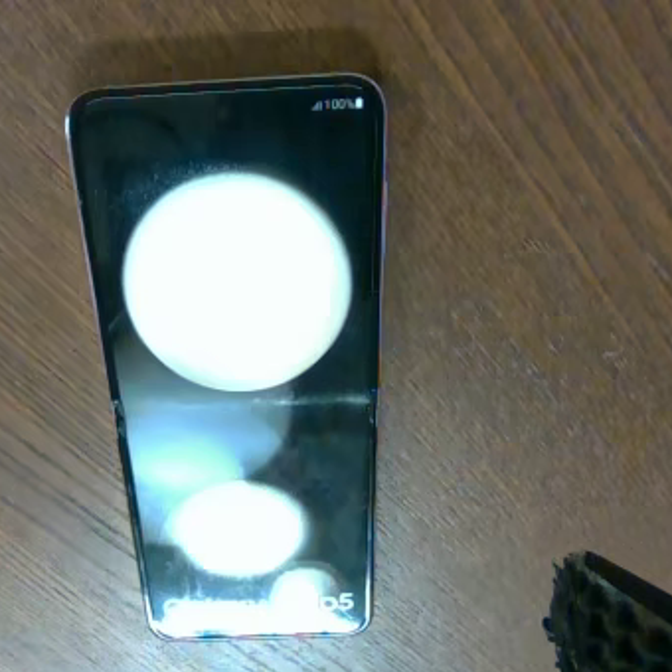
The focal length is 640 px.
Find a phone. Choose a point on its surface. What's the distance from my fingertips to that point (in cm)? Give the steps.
Where the fingertips would meet: at (261, 584), depth ≈ 9.5 cm
Phone: at (230, 168), depth ≈ 14.6 cm
Ahead = object depth - fingertip depth = 14.6 - 9.5 = 5.1 cm
Right of the fingertips ≈ -0.8 cm
Down from the fingertips ≈ -7.7 cm
Distance = sqrt(ahead^2 + right^2 + down^2) = sqrt(5.1^2 + (-0.8)^2 + (-7.7)^2) = 9.3 cm
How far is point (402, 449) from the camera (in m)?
0.185
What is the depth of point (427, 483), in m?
0.189
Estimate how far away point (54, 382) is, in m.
0.177
